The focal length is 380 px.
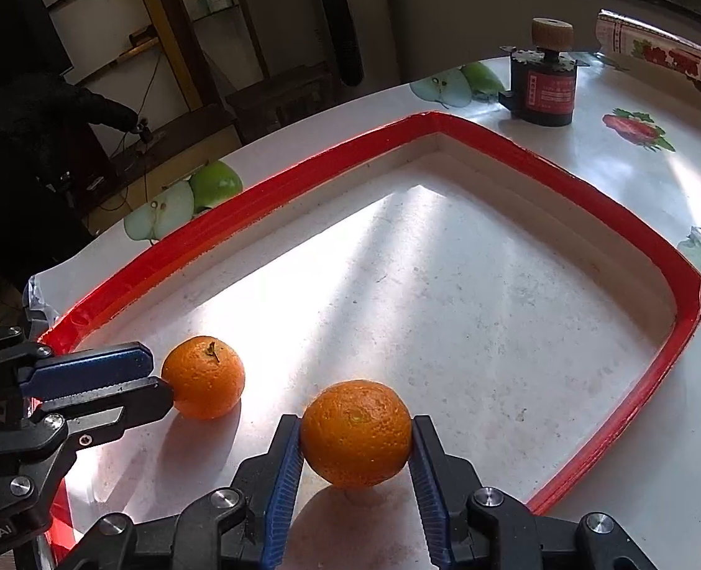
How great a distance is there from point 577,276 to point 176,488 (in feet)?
0.696

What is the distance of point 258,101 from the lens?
1317 mm

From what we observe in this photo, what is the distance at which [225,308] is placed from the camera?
19.6 centimetres

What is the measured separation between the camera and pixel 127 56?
54.43 inches

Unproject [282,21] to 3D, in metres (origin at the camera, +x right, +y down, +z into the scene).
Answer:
(-0.336, -1.336, 1.570)

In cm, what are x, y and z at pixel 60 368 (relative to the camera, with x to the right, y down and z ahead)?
(-11.4, 2.9, 11.6)

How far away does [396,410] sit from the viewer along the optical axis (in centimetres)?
10.9

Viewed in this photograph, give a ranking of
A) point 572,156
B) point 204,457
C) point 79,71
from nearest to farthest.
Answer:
point 204,457 → point 572,156 → point 79,71

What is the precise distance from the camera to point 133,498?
0.435 ft

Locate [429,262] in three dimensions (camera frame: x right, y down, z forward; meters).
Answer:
(0.040, -0.012, 0.190)

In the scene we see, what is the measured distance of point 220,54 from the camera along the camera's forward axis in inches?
62.28

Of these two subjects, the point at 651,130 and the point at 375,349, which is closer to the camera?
the point at 375,349

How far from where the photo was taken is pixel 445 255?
0.624 ft

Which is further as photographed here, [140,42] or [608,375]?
[140,42]

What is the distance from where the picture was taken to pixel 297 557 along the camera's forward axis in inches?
4.35

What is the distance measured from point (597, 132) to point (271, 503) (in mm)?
349

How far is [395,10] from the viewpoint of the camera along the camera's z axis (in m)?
1.608

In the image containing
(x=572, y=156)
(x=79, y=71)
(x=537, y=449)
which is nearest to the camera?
(x=537, y=449)

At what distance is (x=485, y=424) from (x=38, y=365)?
0.177 meters

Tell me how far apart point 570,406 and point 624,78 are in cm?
46.5

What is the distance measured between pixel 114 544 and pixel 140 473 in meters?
0.105

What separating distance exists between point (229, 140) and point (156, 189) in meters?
0.390

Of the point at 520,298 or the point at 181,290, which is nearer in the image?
the point at 520,298
